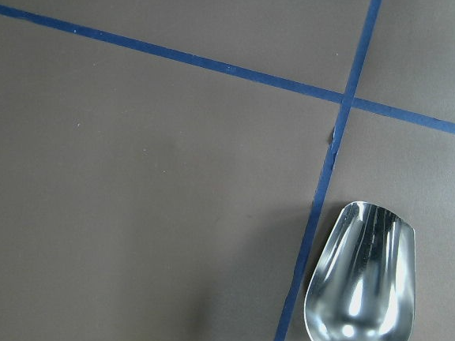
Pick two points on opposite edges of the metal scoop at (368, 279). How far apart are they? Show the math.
Actual span: about 9.8 cm
Edges: (311, 279), (414, 279)
Apparent span = 414 - 311 = 103 px
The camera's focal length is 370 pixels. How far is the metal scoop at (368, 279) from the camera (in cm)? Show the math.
Depth = focal length * actual span / apparent span = 370 * 9.8 / 103 = 35.2 cm
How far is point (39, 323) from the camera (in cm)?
38.0
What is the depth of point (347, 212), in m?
0.349
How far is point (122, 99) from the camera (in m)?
0.374
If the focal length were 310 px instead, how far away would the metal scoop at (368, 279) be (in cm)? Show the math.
Depth = focal length * actual span / apparent span = 310 * 9.8 / 103 = 29.5 cm
